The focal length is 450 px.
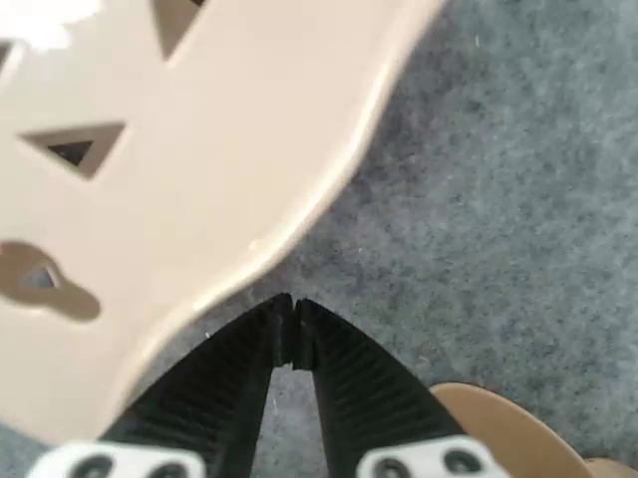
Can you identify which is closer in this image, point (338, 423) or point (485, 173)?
point (338, 423)

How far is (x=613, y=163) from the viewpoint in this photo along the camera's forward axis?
0.149 m

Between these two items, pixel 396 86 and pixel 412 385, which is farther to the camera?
pixel 396 86

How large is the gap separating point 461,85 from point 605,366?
0.126 metres

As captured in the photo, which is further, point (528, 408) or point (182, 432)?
point (528, 408)

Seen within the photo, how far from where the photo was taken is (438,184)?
0.145 meters

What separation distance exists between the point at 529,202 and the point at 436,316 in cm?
5.0

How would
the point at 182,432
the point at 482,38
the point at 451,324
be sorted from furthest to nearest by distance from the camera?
the point at 451,324 > the point at 482,38 > the point at 182,432

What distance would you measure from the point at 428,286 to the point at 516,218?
37 millimetres

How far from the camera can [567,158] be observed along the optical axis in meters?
0.147

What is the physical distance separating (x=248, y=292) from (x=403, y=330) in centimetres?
5.6

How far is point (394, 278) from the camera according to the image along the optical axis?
0.504 ft

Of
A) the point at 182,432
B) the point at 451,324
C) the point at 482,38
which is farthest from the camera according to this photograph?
the point at 451,324

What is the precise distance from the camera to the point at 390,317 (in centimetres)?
15.8

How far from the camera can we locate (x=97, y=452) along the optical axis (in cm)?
7.3

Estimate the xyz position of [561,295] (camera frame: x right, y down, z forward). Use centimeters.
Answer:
(8.4, 2.0, 16.4)

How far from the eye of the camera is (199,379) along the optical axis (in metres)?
0.096

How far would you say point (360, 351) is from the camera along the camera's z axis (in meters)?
0.108

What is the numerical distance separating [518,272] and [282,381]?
3.63 inches

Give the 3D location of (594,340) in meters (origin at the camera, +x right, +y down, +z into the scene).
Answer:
(0.102, 0.038, 0.173)

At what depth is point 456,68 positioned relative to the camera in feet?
0.439

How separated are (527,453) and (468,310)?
64 millimetres

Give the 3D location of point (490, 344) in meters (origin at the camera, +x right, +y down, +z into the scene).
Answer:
(0.060, 0.039, 0.167)
